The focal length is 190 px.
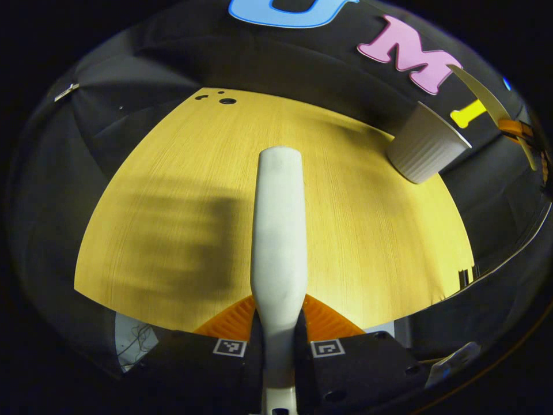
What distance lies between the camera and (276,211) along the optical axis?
0.394 feet

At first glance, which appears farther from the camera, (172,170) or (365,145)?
(365,145)

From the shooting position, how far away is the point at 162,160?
303 millimetres

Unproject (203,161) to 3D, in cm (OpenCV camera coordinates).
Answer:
(-14.2, -10.1, 32.8)

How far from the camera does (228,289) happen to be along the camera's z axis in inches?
8.34

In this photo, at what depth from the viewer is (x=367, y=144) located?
1.804 ft

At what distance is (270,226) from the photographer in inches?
4.55

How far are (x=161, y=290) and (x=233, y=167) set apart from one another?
27.0 cm

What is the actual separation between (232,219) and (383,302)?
12.27 inches

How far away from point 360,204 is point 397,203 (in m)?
0.143

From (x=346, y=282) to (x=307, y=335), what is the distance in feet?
0.699

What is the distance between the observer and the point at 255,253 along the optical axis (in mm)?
111

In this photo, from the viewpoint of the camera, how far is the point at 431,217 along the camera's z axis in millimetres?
426

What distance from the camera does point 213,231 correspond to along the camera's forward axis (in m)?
0.255

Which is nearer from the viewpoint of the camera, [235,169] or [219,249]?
[219,249]

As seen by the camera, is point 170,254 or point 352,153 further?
point 352,153

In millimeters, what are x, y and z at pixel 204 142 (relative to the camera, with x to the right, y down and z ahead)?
(-159, -162, 361)
